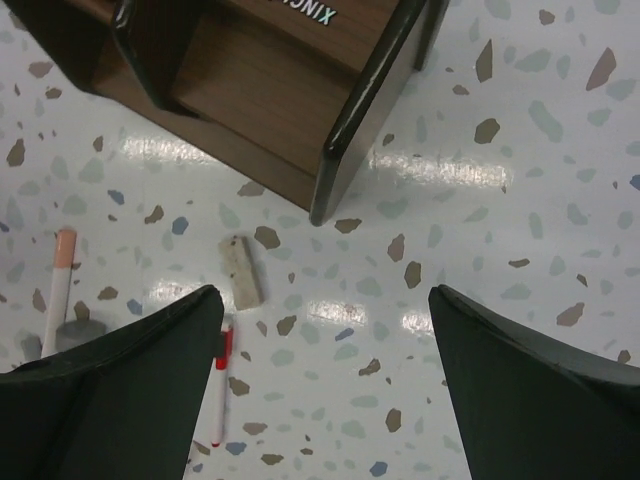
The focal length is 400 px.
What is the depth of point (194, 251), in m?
0.31
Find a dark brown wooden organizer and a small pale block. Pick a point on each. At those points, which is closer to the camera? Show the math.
Dark brown wooden organizer: at (283, 94), depth ≈ 19.6 cm
Small pale block: at (234, 249), depth ≈ 29.6 cm
Compare the depths: 19.6 < 29.6
Closer: dark brown wooden organizer
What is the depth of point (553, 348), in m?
0.09
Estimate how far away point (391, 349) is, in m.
0.30
